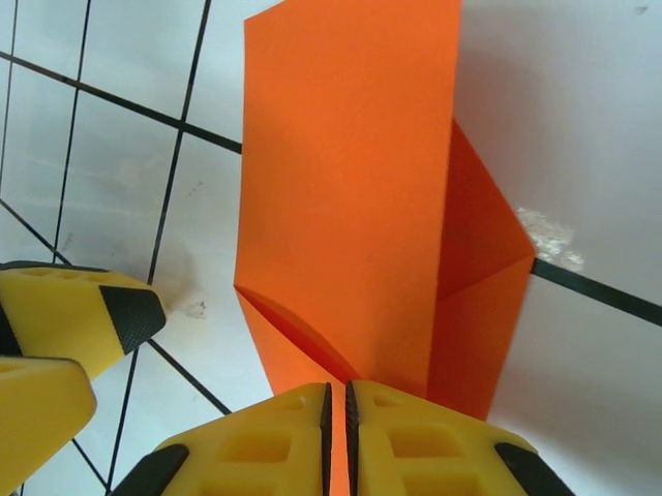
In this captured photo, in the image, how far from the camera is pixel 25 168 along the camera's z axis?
0.271 m

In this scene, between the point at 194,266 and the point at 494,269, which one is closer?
the point at 494,269

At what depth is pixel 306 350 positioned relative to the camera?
0.127m

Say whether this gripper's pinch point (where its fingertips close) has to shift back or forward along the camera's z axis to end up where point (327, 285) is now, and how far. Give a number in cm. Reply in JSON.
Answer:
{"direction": "forward", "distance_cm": 2.7}

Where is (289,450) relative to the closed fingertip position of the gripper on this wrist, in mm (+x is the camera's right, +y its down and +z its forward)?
(-9, -4, -30)

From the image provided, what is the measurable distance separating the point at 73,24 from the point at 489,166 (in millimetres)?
243

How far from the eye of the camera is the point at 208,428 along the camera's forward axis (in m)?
0.069

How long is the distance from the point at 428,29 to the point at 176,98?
0.402 feet

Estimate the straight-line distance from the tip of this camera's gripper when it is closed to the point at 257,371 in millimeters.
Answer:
68

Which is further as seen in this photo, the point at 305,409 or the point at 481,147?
the point at 481,147

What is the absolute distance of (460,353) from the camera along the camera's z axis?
0.105m

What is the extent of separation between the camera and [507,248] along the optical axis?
10.0cm

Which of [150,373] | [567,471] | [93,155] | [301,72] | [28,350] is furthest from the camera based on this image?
[93,155]

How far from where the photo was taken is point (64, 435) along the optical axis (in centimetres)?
9.2

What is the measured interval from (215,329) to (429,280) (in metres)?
0.103

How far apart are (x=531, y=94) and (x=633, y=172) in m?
0.028

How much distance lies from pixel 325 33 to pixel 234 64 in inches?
2.17

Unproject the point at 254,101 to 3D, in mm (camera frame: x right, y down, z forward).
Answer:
(-26, -51, 138)

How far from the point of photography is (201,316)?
0.171 m

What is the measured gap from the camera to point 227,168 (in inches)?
6.21

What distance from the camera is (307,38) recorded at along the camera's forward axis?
11.7 centimetres

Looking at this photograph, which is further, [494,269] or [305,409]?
[494,269]

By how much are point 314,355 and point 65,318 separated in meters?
0.099

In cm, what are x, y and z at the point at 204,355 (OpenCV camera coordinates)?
(-5.3, 4.4, 17.1)

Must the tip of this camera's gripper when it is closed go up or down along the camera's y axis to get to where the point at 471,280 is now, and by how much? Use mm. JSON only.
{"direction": "up", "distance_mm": 27}

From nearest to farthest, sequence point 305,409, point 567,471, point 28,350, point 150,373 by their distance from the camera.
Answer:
point 305,409, point 567,471, point 28,350, point 150,373

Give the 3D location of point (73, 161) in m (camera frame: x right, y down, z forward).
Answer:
(-0.146, -0.052, 0.230)
